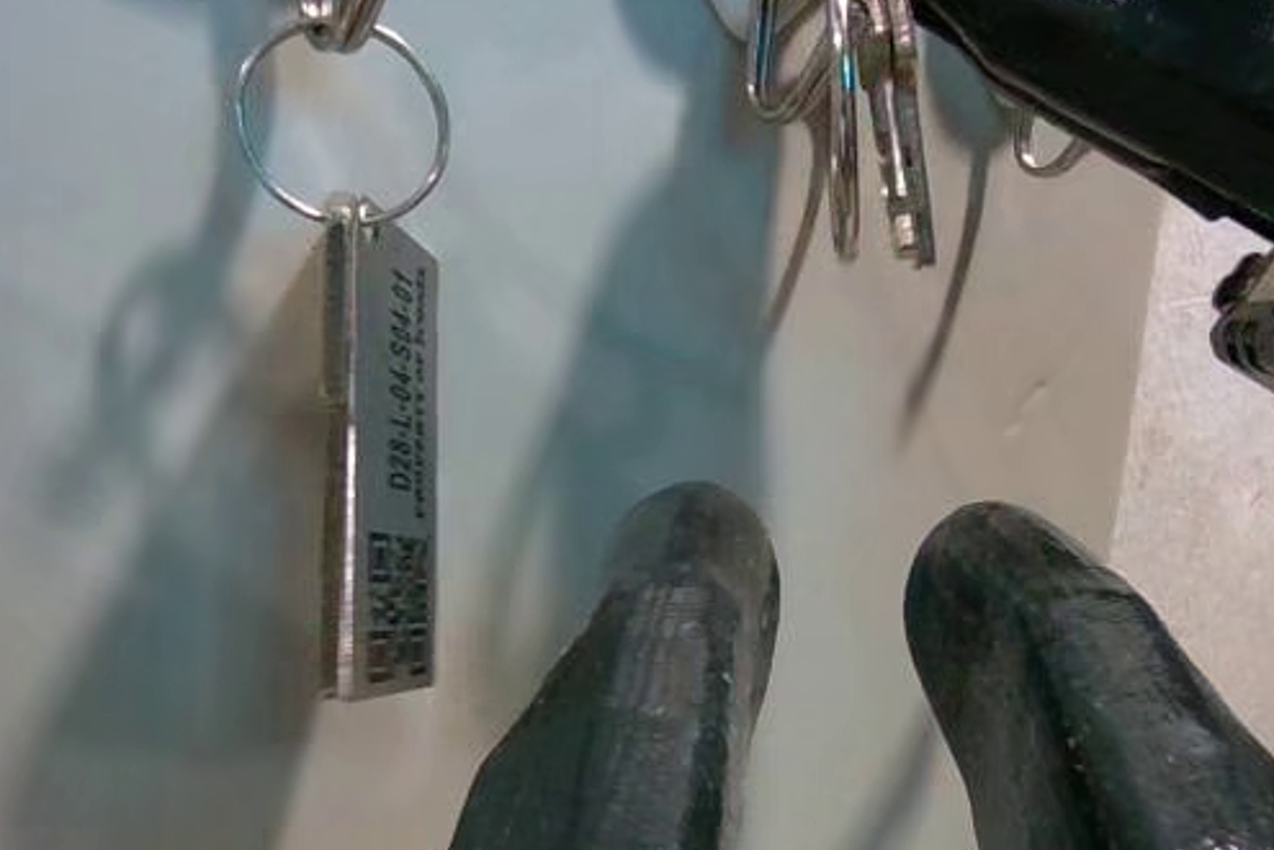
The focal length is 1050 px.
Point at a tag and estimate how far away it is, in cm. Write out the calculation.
Location: (377, 269)
Opposite edges: (378, 225), (380, 693)
Span in pixels = √((380 − 378)² + (693 − 225)²) = 468 px
True span ≈ 4.8 cm
Depth = focal length × true span ÷ span in pixels = 1050 × 4.8 ÷ 468 = 10.8 cm
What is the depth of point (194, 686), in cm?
11.4
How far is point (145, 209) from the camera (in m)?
0.102
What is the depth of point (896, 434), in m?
0.187
